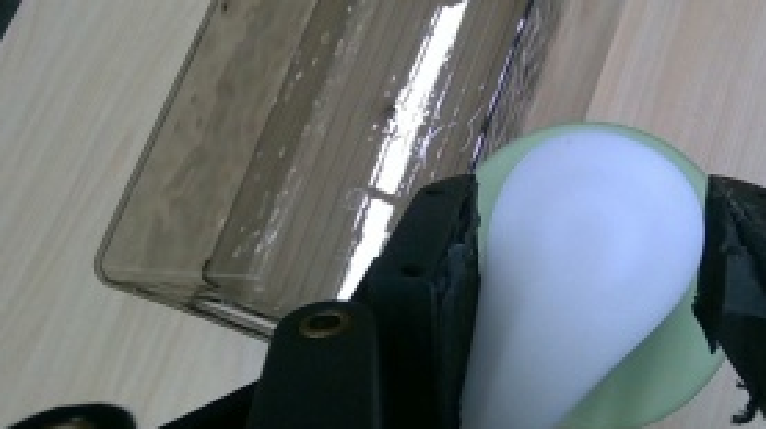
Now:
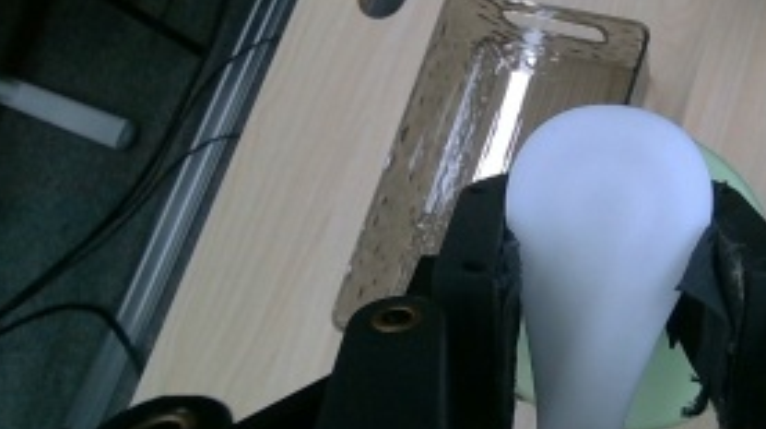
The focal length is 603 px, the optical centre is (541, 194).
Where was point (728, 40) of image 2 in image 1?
out of view
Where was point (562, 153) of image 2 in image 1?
moved
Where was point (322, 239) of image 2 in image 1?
[121, 164]
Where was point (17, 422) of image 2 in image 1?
out of view
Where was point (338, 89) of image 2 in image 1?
out of view
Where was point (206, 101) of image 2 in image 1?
hidden
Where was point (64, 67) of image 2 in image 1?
out of view
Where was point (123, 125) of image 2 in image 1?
out of view
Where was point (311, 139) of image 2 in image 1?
[114, 29]
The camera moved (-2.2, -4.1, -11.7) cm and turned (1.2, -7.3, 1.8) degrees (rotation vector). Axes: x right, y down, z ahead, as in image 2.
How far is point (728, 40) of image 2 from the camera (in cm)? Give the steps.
In image 1: out of view, so can't triangulate
Depth by eye ≈ 47.2 cm
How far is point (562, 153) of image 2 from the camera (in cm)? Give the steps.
In image 1: it moved, so can't triangulate
Depth by eye ≈ 9.4 cm
